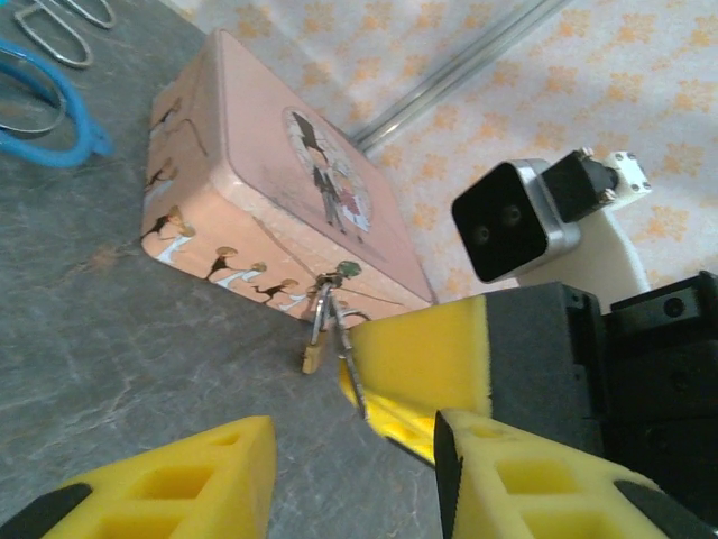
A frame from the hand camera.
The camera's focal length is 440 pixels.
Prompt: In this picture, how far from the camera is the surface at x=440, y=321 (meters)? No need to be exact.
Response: 0.11

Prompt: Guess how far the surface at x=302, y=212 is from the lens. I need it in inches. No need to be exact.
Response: 11

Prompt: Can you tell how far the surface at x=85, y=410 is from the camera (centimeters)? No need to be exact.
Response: 20

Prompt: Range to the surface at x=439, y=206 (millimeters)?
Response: 812

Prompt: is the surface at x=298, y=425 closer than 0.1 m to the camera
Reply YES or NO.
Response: NO

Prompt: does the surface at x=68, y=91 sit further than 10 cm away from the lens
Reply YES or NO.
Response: YES

